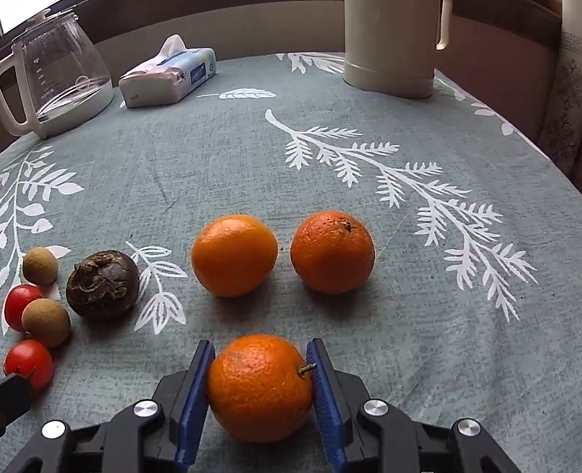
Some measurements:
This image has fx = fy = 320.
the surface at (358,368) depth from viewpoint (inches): 4.8
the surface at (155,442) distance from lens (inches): 2.4
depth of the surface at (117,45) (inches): 20.7
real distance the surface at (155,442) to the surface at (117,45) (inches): 29.4
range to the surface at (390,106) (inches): 12.5
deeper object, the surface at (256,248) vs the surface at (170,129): surface at (170,129)
